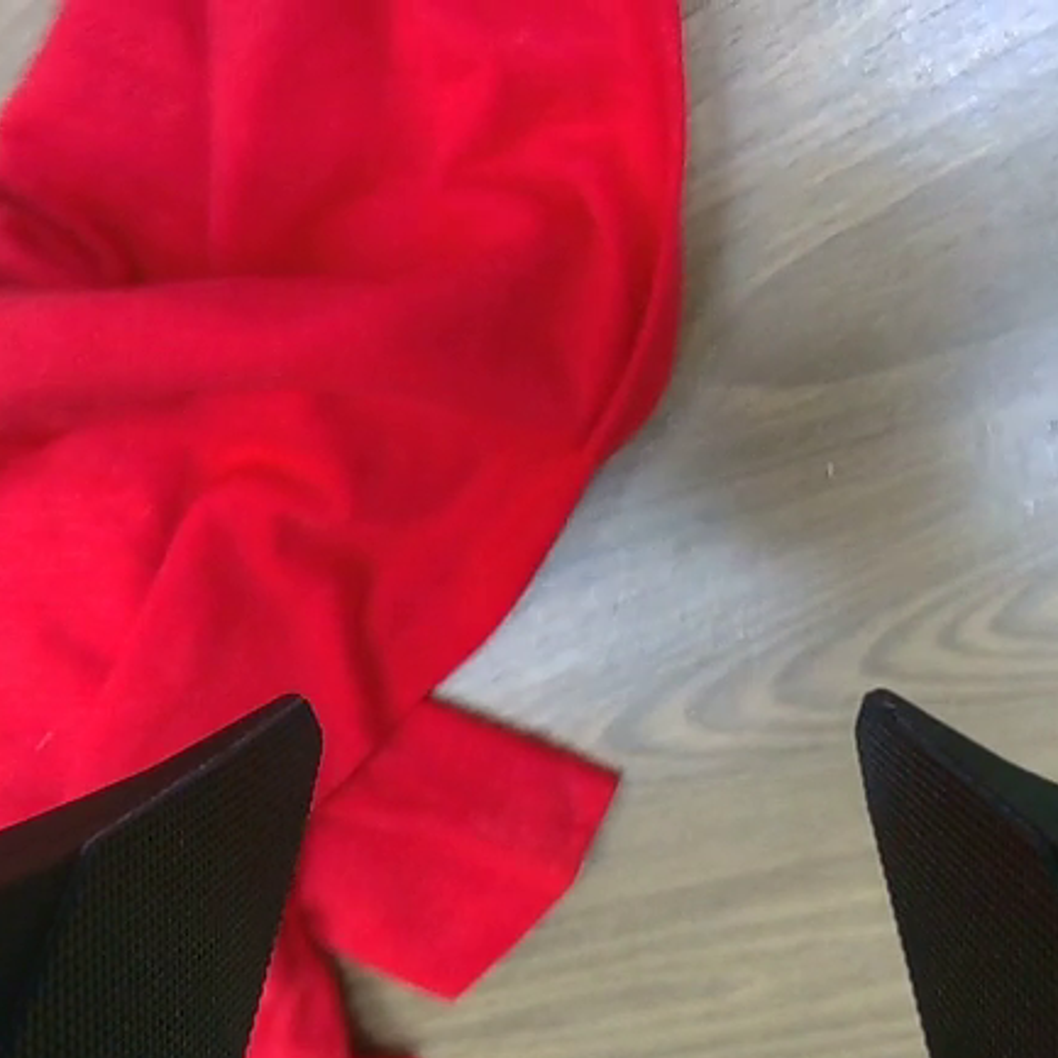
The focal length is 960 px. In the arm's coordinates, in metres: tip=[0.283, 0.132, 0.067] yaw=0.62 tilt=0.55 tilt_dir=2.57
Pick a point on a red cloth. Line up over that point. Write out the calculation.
Red cloth: pixel (230, 401)
Where the gripper would land: (651, 589)
Gap right in the image ≈ -0.080 m
Gap up in the image ≈ 0.041 m
Image right, in the arm's axes = (cos(yaw), sin(yaw)) = (cos(0.62), sin(0.62)) = (0.814, 0.581)
Image up, in the arm's axes = (-sin(yaw), cos(yaw)) = (-0.581, 0.814)
Move = gap right × image right + gap up × image up = -0.080 × (0.814, 0.581) + 0.041 × (-0.581, 0.814) = (-0.089, -0.013) m
New position = tip + move = (0.283, 0.132) + (-0.089, -0.013) = (0.194, 0.119) m
Distance to move = √((-0.089)² + (-0.013)²) = 0.090 m
Lined up to begin with (within 0.02 m)? 0.090 ≥ 0.02, so no
